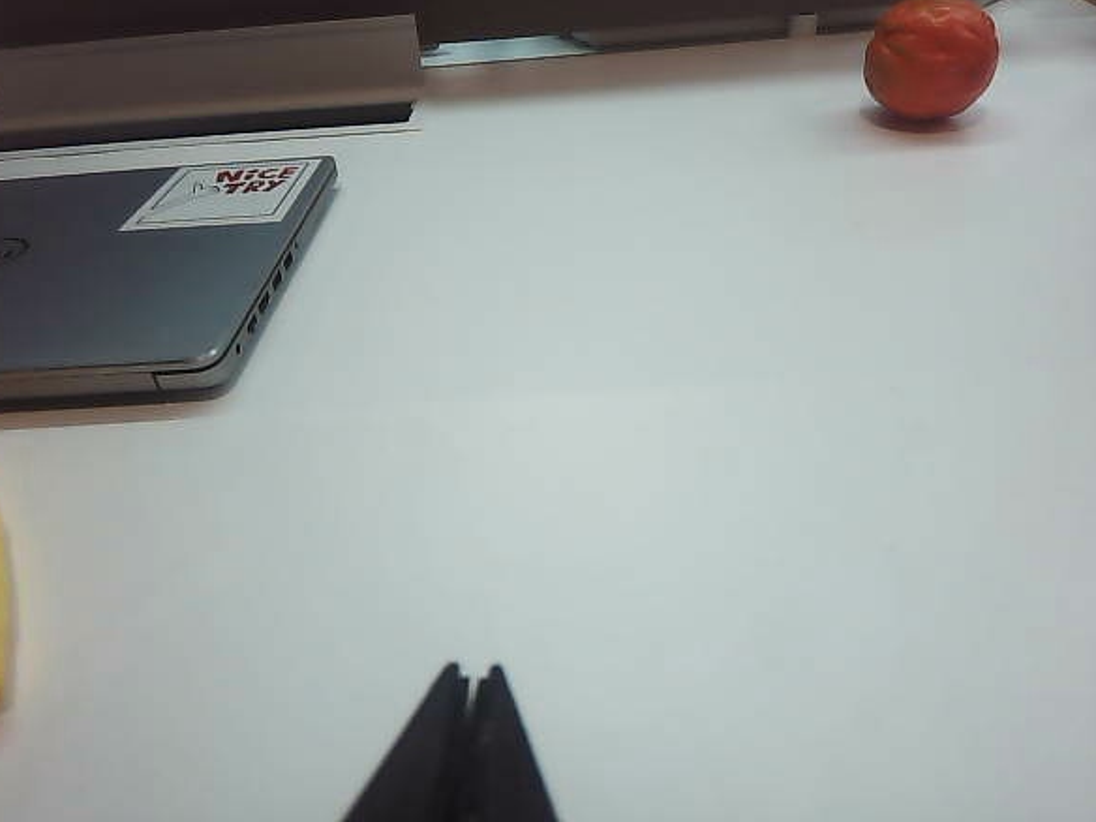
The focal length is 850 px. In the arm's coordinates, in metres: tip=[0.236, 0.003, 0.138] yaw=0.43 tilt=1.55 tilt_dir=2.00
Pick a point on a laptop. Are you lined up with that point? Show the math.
Laptop: at (113, 286)
Going straight down, the gripper lands: below the picture
Error right in the picture ≈ -0.215 m
Error up in the picture ≈ 0.302 m
Picture right, in the arm's axes = (cos(yaw), sin(yaw)) = (cos(0.43), sin(0.43)) = (0.909, 0.417)
Picture up, in the arm's axes = (-sin(yaw), cos(yaw)) = (-0.417, 0.909)
Move = error right · picture right + error up · picture up = -0.215 · (0.909, 0.417) + 0.302 · (-0.417, 0.909) = (-0.321, 0.185) m
Goal = tip + move = (0.236, 0.003) + (-0.321, 0.185) = (-0.085, 0.188) m
Length of the move = √((-0.321)² + 0.185²) = 0.370 m
Lined up (within 0.02 m)? 0.370 ≥ 0.02, so no
